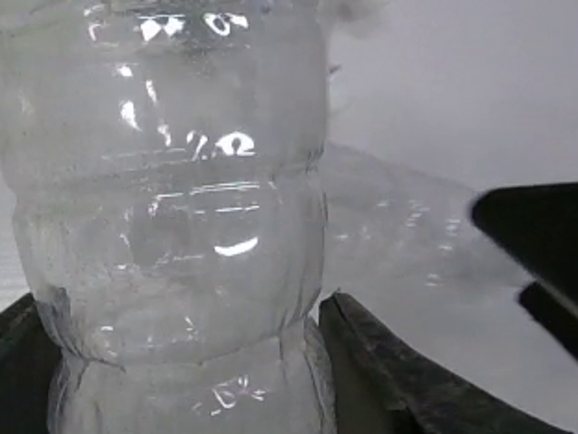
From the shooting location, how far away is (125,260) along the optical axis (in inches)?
4.83

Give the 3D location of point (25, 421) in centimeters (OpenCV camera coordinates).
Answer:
(-4.2, 3.2, 11.1)

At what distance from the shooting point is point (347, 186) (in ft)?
1.27

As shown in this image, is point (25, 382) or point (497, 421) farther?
point (25, 382)

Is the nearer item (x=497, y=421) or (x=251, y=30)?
(x=497, y=421)

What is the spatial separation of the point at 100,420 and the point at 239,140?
5.4cm

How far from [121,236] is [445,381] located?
5.8 centimetres

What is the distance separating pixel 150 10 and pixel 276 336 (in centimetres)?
6.1

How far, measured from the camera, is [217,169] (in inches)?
4.92

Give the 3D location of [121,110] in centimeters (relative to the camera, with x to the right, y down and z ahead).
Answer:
(-2.8, -1.8, 12.1)

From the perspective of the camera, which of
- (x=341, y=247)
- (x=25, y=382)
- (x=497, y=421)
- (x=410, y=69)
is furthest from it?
(x=410, y=69)

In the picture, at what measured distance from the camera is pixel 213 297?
126 millimetres

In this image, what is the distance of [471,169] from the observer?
0.45 meters

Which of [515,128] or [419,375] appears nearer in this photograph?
[419,375]

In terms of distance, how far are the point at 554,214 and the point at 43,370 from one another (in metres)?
0.17

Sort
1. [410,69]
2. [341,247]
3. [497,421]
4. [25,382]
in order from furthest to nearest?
1. [410,69]
2. [341,247]
3. [25,382]
4. [497,421]

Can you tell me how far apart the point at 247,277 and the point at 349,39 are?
1.039ft

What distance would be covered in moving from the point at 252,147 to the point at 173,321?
33mm

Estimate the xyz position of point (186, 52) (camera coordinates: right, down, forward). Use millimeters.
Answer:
(-17, -28, 122)

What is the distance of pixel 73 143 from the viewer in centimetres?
12.1

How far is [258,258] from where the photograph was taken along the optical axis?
0.420 ft

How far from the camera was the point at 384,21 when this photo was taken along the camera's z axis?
440mm

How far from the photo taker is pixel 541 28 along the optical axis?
1.729ft
